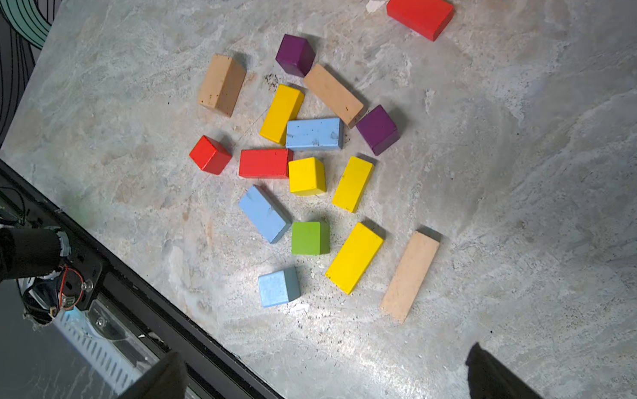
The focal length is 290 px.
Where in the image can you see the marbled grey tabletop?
[569,171]

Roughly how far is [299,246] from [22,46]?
25.85 inches

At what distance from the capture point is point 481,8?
28.8 centimetres

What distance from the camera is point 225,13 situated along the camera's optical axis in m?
0.392

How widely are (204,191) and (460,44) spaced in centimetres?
32.4

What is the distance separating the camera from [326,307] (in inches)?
11.78

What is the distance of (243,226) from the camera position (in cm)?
34.2

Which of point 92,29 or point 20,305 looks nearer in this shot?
point 20,305

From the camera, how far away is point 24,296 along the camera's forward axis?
0.407m

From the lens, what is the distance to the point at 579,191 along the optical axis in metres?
0.246

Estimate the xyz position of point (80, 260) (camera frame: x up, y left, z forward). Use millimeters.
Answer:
(-78, 328, 400)

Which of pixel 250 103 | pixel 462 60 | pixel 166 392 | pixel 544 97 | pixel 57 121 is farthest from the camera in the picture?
pixel 57 121

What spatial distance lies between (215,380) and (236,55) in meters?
0.366

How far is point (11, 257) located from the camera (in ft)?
1.173

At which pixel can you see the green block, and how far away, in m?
(309, 238), 0.287 m

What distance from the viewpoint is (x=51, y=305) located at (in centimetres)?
39.2

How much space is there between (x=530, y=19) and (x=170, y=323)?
49.1 centimetres

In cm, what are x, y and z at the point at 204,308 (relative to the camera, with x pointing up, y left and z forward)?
(-12.0, 13.5, 34.3)

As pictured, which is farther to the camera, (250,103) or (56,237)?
(56,237)
